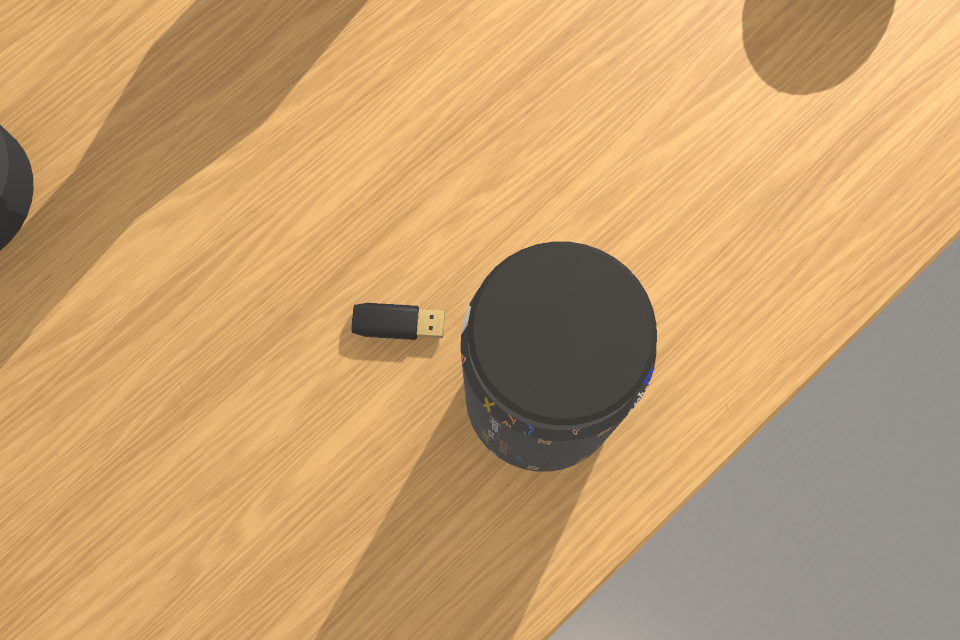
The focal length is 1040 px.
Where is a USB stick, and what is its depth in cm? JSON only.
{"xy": [396, 321], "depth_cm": 47.2}
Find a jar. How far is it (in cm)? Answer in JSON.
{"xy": [555, 354], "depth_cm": 34.4}
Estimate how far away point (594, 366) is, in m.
0.343
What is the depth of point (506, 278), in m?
0.351
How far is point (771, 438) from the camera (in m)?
1.217
